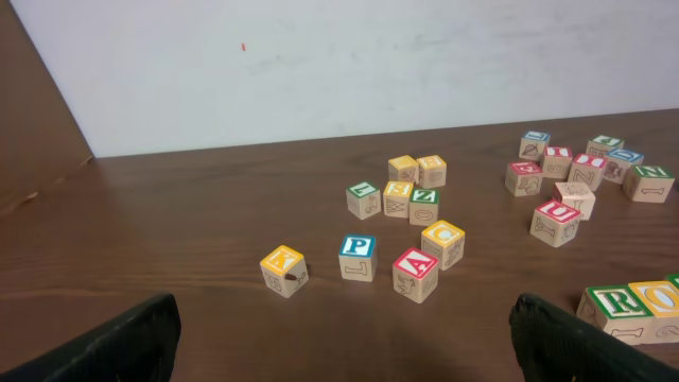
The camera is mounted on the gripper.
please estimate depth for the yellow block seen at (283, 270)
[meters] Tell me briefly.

Relative to the camera, the yellow block seen at (283, 270) sits at a depth of 0.303m.

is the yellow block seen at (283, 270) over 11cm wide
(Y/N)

N

